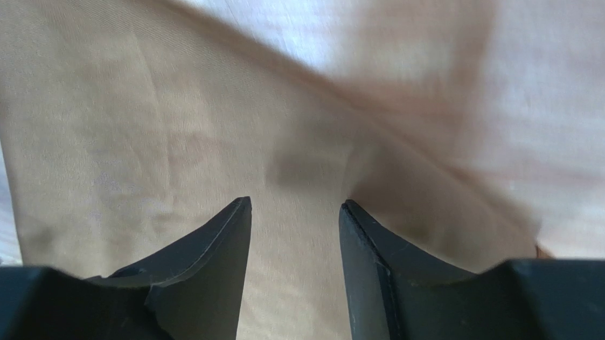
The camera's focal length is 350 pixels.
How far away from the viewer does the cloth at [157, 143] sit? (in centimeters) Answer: 17cm
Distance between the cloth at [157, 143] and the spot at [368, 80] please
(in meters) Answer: 0.11m
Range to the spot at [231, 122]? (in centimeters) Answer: 15cm
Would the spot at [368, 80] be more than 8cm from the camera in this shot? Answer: yes
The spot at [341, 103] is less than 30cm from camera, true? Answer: yes
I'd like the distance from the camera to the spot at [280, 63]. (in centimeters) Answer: 13cm
